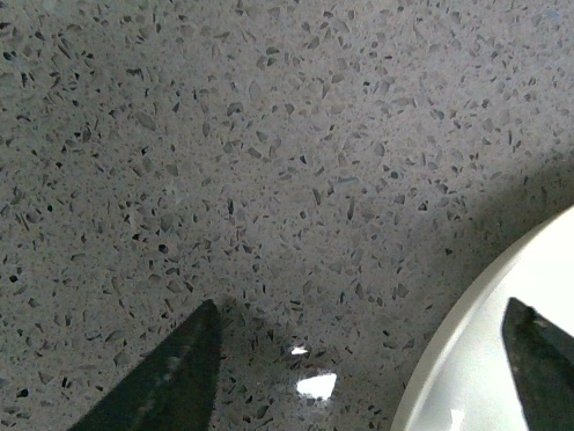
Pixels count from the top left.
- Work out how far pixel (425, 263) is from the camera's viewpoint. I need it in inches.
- Approx. 4.4in.
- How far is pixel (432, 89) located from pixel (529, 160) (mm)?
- Approx. 33mm.
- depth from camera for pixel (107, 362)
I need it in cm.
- Approx. 9.8cm.
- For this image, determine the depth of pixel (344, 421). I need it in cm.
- Approx. 10.7cm.
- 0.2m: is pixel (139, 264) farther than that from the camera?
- No.
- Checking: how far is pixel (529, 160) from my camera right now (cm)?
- Approx. 11.9cm.
